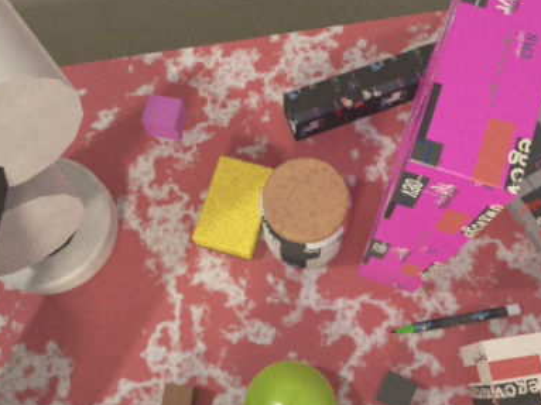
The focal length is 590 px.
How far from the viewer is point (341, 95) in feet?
1.98

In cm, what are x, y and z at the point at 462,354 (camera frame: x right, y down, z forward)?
(18.2, 14.5, 55.4)

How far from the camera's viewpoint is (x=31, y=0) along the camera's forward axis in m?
0.93

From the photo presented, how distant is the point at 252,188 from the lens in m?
0.59

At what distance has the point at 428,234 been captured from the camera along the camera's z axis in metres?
0.40

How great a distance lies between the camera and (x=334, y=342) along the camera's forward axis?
0.57 metres

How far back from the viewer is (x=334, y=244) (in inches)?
20.98

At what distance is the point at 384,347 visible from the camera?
0.56 metres

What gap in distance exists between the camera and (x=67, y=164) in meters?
0.60

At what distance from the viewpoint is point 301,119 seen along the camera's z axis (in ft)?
1.96
